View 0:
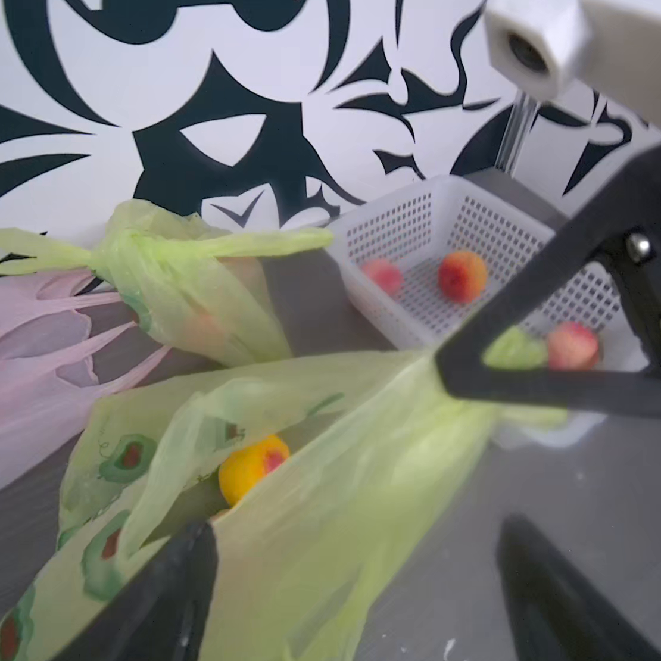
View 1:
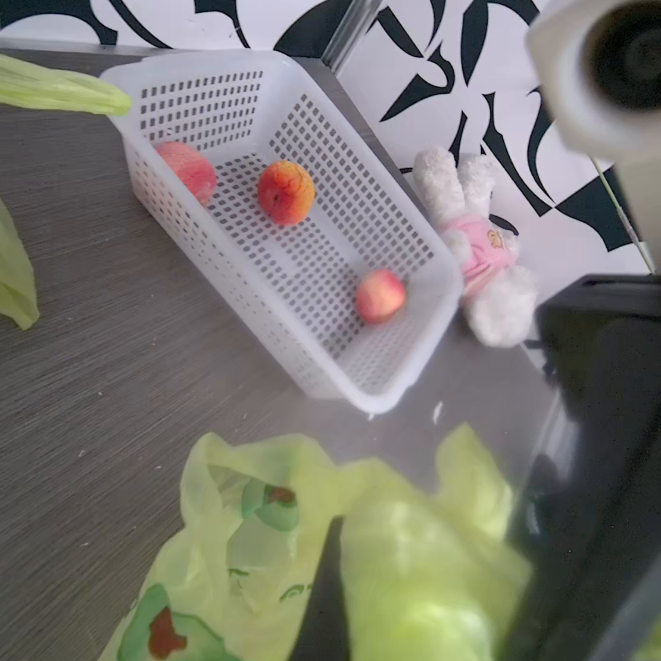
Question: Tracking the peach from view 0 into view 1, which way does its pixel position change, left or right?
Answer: left

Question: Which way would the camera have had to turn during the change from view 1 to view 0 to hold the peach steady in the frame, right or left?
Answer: right

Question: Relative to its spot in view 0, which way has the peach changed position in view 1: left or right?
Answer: left

